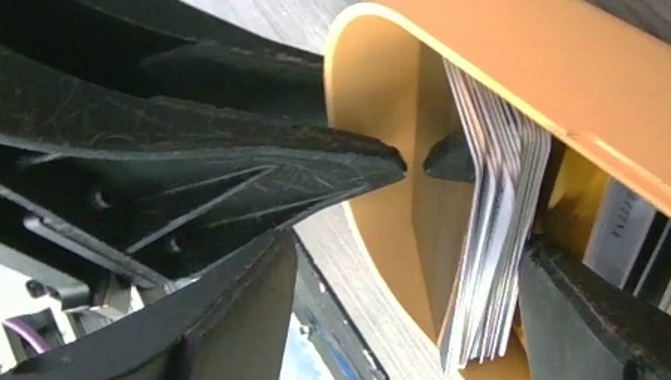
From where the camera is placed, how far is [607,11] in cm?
13.2

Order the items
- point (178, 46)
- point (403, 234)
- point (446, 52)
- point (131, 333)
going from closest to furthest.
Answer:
1. point (131, 333)
2. point (446, 52)
3. point (178, 46)
4. point (403, 234)

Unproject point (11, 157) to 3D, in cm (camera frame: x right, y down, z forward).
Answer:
(-7.3, -0.8, 15.7)

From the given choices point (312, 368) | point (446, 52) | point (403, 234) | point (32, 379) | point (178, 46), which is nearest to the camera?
point (32, 379)

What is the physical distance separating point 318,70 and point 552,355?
0.104 m

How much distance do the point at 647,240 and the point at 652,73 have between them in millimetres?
34

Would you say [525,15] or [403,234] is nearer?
[525,15]

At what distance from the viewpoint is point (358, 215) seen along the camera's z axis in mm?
193

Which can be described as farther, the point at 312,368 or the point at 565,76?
the point at 312,368

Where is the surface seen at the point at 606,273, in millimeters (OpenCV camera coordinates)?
(59, 18, 135)

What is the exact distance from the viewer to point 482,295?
15.5 cm

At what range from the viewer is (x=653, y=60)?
10.7 cm

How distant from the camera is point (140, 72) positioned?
18.0 centimetres

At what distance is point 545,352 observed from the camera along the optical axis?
0.372 feet

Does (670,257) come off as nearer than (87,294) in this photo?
Yes

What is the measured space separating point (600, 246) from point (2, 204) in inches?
5.70

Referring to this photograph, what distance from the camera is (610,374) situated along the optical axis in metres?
0.076

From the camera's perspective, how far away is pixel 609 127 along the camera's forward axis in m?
0.093

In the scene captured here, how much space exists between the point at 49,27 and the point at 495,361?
14.4 cm

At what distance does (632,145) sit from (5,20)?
0.150 meters

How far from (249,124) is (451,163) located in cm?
5.4

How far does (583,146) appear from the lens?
9.2cm

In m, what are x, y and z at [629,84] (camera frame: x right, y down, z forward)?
(0.049, -0.018, 0.101)
